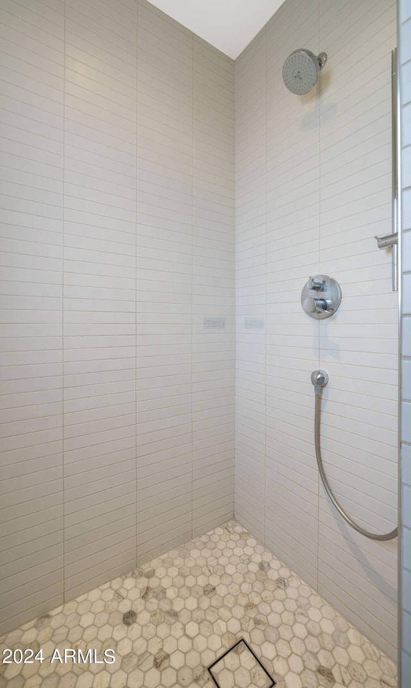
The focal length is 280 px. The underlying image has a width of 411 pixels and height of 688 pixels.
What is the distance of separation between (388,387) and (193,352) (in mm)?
882

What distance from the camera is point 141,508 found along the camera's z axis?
52.4 inches

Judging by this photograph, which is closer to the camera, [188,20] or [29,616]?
[29,616]

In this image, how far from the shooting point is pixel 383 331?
37.0 inches

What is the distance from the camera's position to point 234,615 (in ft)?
3.58

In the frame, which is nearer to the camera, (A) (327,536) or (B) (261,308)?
(A) (327,536)

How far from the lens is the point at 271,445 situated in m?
1.41

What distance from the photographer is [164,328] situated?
1384 millimetres

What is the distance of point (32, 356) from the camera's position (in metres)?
1.07

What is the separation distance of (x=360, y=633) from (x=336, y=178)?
5.62ft

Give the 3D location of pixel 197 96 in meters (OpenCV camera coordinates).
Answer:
(-0.04, -1.30, 1.46)

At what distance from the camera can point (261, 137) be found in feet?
4.66

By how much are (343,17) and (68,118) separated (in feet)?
3.64

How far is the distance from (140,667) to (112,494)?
556 mm

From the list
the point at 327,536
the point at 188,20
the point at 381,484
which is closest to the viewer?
the point at 381,484

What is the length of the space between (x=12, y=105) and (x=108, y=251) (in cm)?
58

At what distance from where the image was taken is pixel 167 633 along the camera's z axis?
1027 millimetres

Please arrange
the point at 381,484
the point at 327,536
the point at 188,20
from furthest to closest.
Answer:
the point at 188,20
the point at 327,536
the point at 381,484

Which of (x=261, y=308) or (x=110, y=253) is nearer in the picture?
(x=110, y=253)

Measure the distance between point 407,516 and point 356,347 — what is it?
654 millimetres

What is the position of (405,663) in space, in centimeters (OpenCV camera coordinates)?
(33, 53, 46)

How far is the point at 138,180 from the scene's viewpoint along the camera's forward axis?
1288 mm

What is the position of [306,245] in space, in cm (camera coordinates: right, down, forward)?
(44, -43, 120)
